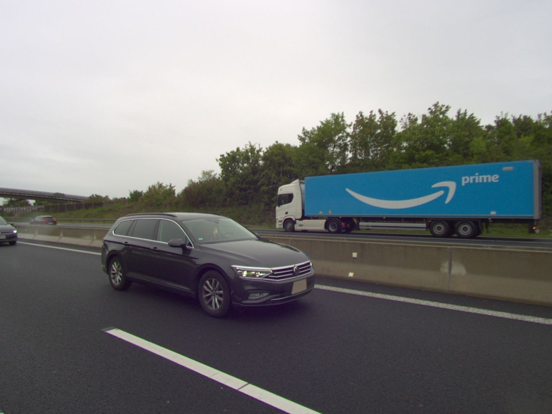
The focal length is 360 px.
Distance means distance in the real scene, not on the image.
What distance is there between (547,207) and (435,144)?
1533 cm

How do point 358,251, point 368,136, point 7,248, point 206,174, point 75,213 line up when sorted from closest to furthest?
point 358,251, point 7,248, point 368,136, point 206,174, point 75,213

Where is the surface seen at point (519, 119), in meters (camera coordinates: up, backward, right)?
(7.95, -35.26, 22.74)

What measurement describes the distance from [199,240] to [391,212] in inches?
700

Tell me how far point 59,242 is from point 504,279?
18.0 m

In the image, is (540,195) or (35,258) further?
(540,195)

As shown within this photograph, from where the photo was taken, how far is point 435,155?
102 ft

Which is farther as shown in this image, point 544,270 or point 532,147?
point 532,147

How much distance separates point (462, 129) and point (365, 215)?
49.6 feet

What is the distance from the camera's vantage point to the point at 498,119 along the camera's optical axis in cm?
3021

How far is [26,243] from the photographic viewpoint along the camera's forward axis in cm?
1787

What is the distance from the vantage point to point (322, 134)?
36014mm

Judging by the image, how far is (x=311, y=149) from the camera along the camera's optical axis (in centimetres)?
3505

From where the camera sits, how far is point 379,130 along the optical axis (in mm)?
36525

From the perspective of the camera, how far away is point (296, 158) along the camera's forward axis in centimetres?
3728

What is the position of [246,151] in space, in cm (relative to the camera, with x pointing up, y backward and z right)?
(682, -4491, -381)

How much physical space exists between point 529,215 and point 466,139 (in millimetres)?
12404

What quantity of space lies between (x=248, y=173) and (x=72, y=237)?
27615 millimetres

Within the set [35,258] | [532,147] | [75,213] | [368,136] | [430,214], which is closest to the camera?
[35,258]

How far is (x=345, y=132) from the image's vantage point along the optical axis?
3665cm

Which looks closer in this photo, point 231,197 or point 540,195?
point 540,195

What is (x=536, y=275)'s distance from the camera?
592cm

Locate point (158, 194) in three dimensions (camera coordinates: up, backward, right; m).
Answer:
(2.04, -59.08, -19.95)
